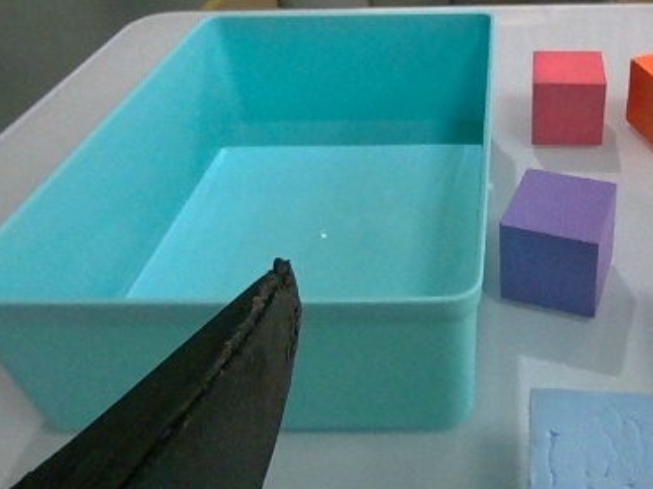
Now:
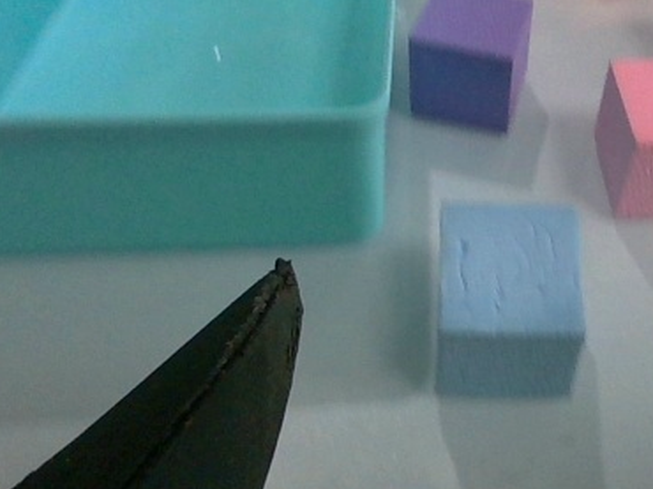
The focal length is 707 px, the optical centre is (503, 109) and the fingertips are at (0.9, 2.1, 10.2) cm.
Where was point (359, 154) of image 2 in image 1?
[451, 339]
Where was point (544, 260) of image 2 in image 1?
[633, 453]
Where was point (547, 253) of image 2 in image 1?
[637, 445]
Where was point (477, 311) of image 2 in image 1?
out of view
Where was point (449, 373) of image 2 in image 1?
out of view
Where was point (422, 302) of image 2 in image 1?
out of view
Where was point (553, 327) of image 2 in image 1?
out of view
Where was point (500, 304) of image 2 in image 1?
out of view
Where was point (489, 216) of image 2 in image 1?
[578, 404]
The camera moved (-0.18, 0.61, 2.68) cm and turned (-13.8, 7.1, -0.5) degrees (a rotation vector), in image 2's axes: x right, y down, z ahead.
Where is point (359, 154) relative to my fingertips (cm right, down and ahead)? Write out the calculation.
In image 1: (451, 339)
Lens distortion: small
Without the rotation = (451, 339) rotated by (13.8, -7.1, 0.5) degrees = (365, 162)
Shift in y = 162 - 154 = 8 px, too small to triangulate
Depth by eye ~ 29.6 cm
Right of the camera = (x - centre x) * depth / focal length = (359 - 503) * 29.6 / 707 = -6.0 cm
Down from the camera = (y - centre y) * depth / focal length = (154 - 109) * 29.6 / 707 = 1.9 cm
From the fingertips = (right, down, depth) - fingertips = (-6.0, 1.9, 29.6) - (0.9, 2.1, 10.2) = (-6.9, -0.2, 19.4) cm
If I closed now, would that point be between the fingertips? no
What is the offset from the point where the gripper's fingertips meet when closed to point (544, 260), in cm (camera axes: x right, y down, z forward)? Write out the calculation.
In image 1: (633, 453)
Lens distortion: small
Without the rotation = (633, 453) rotated by (13.8, -7.1, 0.5) degrees = (535, 258)
Shift in x = 535 - 544 = -9 px, too small to triangulate
Depth by eye ~ 28.2 cm
Right of the camera = (x - centre x) * depth / focal length = (544 - 503) * 28.2 / 707 = 1.6 cm
Down from the camera = (y - centre y) * depth / focal length = (260 - 109) * 28.2 / 707 = 6.0 cm
From the fingertips = (right, down, depth) - fingertips = (1.6, 6.0, 28.2) - (0.9, 2.1, 10.2) = (0.7, 3.9, 18.0) cm
If I closed now, would that point be between the fingertips? no
